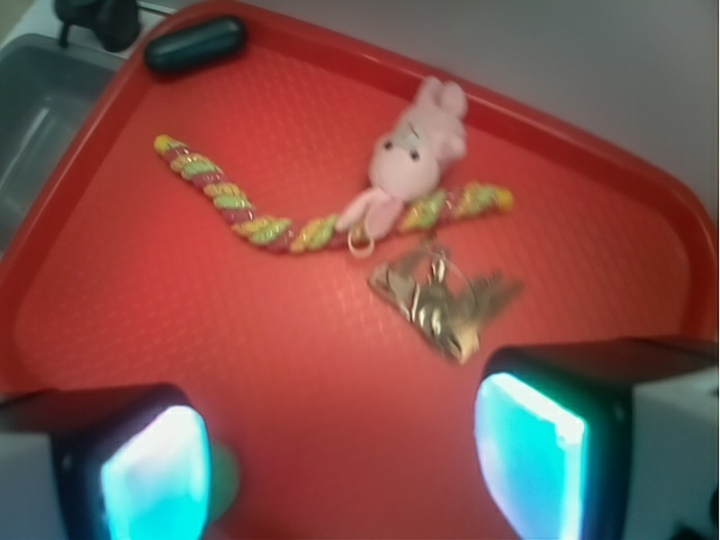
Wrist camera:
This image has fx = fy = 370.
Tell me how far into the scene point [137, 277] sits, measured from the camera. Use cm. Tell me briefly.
Roughly 22.0 centimetres from the viewpoint.

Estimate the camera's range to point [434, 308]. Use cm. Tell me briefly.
Looks like 20.7 centimetres.

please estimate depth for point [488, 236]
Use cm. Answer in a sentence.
The camera is 21.7 centimetres from point [488, 236].

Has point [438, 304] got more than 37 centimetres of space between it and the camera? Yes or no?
No

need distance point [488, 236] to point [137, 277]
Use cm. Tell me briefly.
Roughly 21.1 centimetres in a straight line.

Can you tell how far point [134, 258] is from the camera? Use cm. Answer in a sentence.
I'd say 22.2 centimetres.

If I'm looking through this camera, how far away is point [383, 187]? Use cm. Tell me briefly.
Close to 19.4 centimetres.

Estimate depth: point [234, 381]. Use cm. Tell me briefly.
Roughly 20.4 centimetres.

